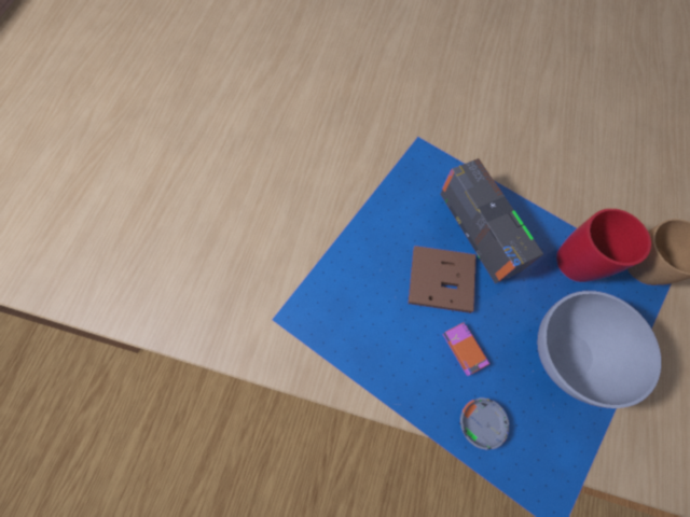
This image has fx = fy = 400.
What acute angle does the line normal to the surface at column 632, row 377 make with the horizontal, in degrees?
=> 25 degrees
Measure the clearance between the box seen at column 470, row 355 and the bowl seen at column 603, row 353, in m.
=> 0.054 m
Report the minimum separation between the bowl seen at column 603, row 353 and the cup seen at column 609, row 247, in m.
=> 0.029 m
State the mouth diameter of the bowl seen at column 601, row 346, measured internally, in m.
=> 0.114 m
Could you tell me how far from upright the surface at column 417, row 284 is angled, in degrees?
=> 89 degrees
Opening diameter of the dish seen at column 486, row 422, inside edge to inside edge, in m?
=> 0.048 m
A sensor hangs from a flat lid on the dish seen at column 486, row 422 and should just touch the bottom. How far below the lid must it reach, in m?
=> 0.010 m
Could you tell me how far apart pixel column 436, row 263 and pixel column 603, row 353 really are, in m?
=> 0.216 m
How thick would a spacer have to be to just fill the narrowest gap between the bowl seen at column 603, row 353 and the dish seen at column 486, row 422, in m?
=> 0.061 m
